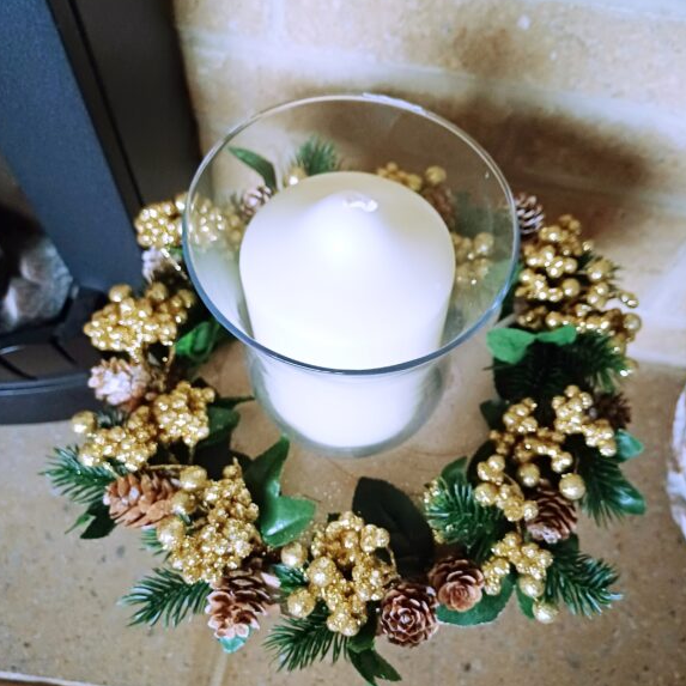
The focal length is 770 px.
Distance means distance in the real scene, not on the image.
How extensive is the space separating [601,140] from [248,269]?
27 cm

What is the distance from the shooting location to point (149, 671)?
57 centimetres

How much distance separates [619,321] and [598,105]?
0.14 meters

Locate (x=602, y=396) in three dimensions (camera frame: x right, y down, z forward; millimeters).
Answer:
(163, 34, 481)

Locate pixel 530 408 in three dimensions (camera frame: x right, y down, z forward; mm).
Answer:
(110, 39, 450)

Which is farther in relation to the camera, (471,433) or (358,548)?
(471,433)

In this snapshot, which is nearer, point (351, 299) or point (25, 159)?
point (351, 299)

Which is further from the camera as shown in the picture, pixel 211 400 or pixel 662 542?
pixel 662 542

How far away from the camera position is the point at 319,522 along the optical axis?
0.48m

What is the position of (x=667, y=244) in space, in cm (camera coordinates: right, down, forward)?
(25, -7, 58)

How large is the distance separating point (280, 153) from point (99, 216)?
132mm

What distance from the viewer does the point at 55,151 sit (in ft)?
1.52

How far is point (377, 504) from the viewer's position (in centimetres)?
46

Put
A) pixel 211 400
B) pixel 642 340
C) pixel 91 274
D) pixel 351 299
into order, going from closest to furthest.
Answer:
pixel 351 299
pixel 211 400
pixel 91 274
pixel 642 340

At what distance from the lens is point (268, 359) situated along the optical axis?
0.41 metres

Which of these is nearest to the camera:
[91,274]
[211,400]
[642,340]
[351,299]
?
[351,299]

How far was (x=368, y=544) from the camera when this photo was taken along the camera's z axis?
1.37 feet

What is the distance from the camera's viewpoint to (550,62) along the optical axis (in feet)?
1.56

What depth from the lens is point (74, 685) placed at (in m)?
0.57

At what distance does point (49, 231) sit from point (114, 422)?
0.16 metres

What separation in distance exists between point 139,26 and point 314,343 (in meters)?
0.23

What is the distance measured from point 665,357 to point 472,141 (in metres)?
0.37

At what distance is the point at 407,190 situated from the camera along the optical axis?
1.36ft
